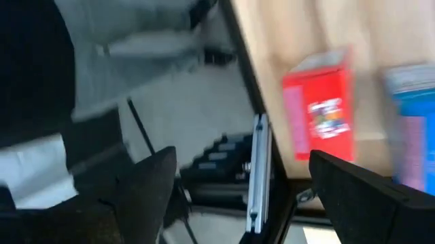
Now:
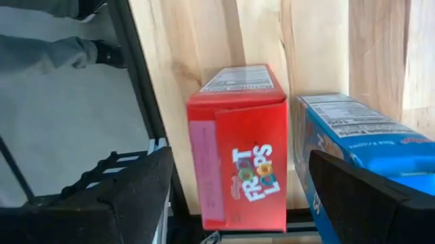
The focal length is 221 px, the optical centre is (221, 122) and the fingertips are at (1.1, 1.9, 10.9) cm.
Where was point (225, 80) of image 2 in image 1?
[309, 62]
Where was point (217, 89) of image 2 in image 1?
[300, 68]
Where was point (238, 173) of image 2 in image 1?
[314, 119]
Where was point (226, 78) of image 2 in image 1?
[310, 61]
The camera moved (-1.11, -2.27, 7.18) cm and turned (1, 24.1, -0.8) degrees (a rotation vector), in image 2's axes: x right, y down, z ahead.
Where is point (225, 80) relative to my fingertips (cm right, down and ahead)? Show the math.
Same point in image 1: (309, 62)
Lens distortion: small, but the point shifts too little to triangulate reliably
Estimated depth ≈ 13.5 cm
Right of the camera = (x − centre x) × depth ÷ focal length = (225 − 221) × 13.5 ÷ 221 = 0.2 cm
Down from the camera = (y − centre y) × depth ÷ focal length = (80 − 122) × 13.5 ÷ 221 = -2.6 cm
From the fingertips = (right, down, depth) − fingertips = (0.2, -2.6, 13.5) − (1.1, 1.9, 10.9) = (-0.9, -4.5, 2.6) cm
Between the fingers? no
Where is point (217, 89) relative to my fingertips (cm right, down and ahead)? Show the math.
Same point in image 1: (300, 68)
Lens distortion: small
Corrected for the turn = (300, 68) rotated by (-1, -24.1, 0.8) degrees = (204, 75)
Disparity in y = 75 − 89 = -14 px
Pixels from centre = 75 − 122 = -47 px
Depth = (focal length × move down − pixels from centre × move ahead) ÷ disparity = (221 × (-2.27) − (-47) × 7.18) ÷ (-14) = (-501.67 − (-337.46)) ÷ (-14) = -164.21 ÷ (-14) = 11.7 cm
Right of the camera = (x − centre x) × depth ÷ focal length = (217 − 221) × 11.7 ÷ 221 = -0.2 cm
Down from the camera = (y − centre y) × depth ÷ focal length = (89 − 122) × 11.7 ÷ 221 = -1.7 cm
From the fingertips = (right, down, depth) − fingertips = (-0.2, -1.7, 11.7) − (1.1, 1.9, 10.9) = (-1.3, -3.6, 0.8) cm
Between the fingers? no
